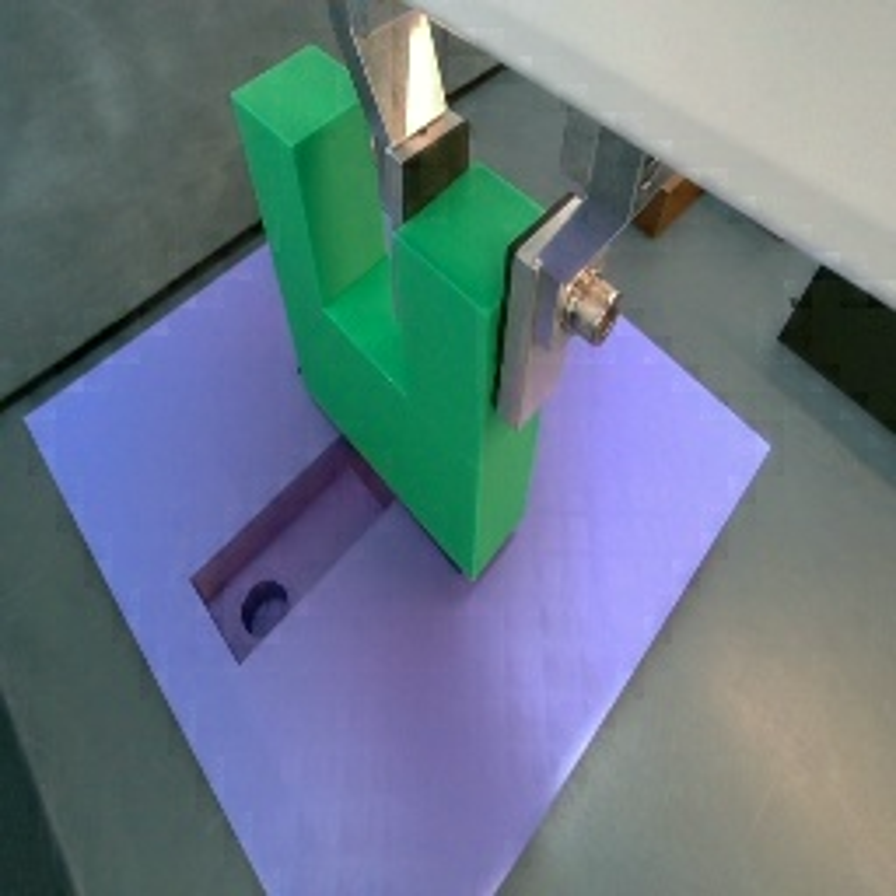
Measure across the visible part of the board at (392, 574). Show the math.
Actual size: about 24.3 cm
Endpoints: (78, 380), (610, 709)
Size in the image = sqrt((610 - 78)^2 + (709 - 380)^2) = 626 px
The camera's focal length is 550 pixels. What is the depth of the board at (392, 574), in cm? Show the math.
Depth = focal length * actual size / size in the image = 550 * 24.3 / 626 = 21.3 cm
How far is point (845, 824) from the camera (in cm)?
22.4
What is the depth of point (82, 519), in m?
0.213
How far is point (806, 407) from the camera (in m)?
0.316
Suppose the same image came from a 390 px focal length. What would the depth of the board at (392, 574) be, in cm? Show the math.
Depth = focal length * actual size / size in the image = 390 * 24.3 / 626 = 15.1 cm
